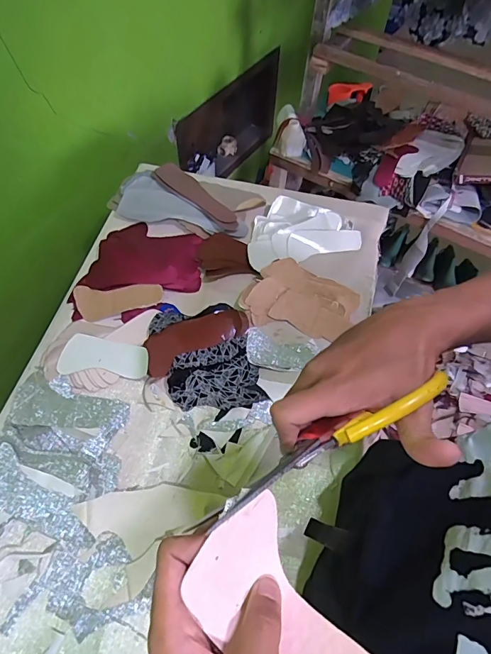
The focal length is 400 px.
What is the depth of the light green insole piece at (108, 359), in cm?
71.6
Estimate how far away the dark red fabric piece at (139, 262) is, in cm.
83.0
